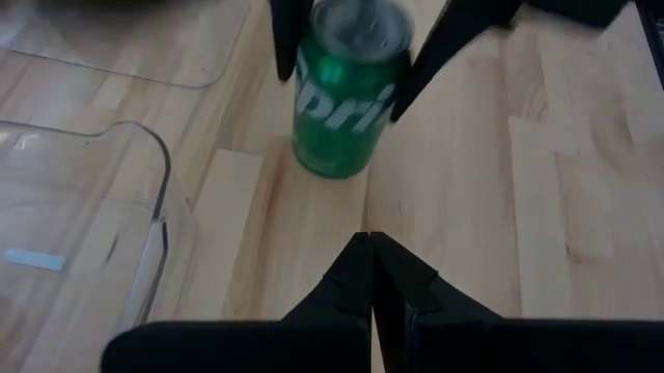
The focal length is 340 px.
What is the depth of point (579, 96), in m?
0.38
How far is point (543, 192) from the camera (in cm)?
31.8
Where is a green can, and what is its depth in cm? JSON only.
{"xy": [351, 53], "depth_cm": 16.8}
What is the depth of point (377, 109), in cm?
19.2
